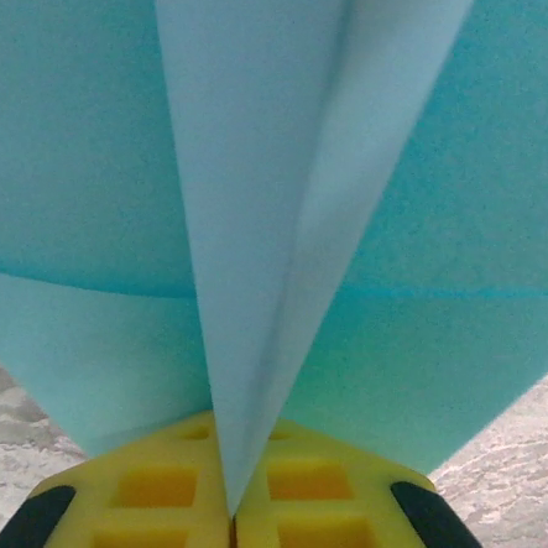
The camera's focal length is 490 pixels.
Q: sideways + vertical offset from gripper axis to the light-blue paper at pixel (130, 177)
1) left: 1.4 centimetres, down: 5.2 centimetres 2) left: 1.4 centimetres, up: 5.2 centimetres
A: 2
